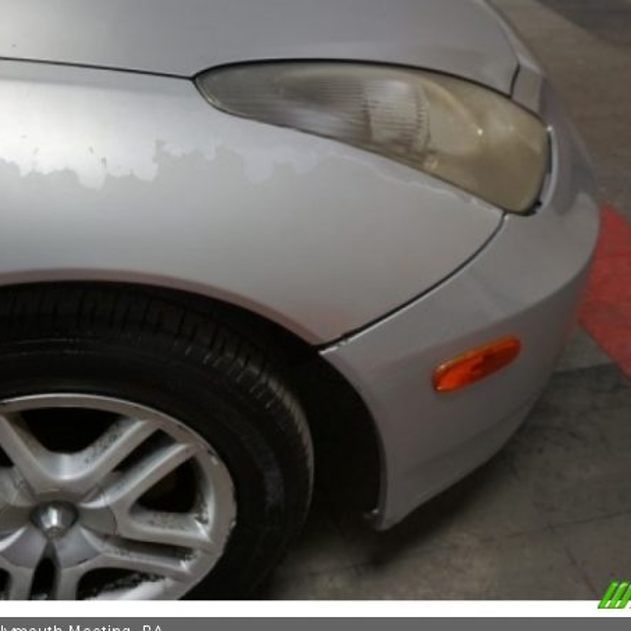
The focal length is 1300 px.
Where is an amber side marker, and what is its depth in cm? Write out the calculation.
Position in the image: (477, 364)
Endpoints: (433, 385), (521, 343)
Span in the image = sqrt((521 - 433)^2 + (385 - 343)^2) = 98 px
Physical span ≈ 11.4 cm
Depth = focal length * physical span / span in the image = 1300 * 11.4 / 98 = 151.2 cm
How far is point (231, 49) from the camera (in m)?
1.460
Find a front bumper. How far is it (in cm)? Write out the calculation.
Position in the image: (477, 318)
Endpoints: (376, 523), (585, 155)
Span in the image = sqrt((585 - 376)^2 + (523 - 155)^2) = 423 px
Physical span ≈ 50.2 cm
Depth = focal length * physical span / span in the image = 1300 * 50.2 / 423 = 154.3 cm
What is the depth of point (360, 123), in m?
1.490
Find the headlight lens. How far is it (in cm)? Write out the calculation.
Position in the image: (397, 121)
Endpoints: (202, 74), (548, 160)
Span in the image = sqrt((548 - 202)^2 + (160 - 74)^2) = 357 px
Physical span ≈ 41.8 cm
Depth = focal length * physical span / span in the image = 1300 * 41.8 / 357 = 152.2 cm
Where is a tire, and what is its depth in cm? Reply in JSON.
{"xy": [34, 382], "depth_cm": 138.9}
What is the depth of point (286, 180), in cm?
139.4
